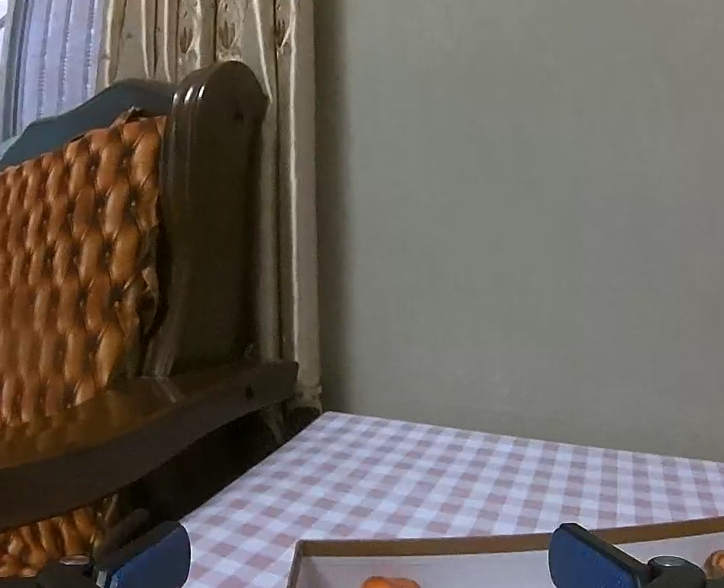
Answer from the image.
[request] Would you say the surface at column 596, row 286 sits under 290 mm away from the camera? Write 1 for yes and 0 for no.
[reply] 0
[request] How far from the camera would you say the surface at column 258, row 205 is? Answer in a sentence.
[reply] It's 610 mm away.
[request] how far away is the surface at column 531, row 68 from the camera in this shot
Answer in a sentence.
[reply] Its depth is about 536 mm.
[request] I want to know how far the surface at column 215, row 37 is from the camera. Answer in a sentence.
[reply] Its depth is about 617 mm.
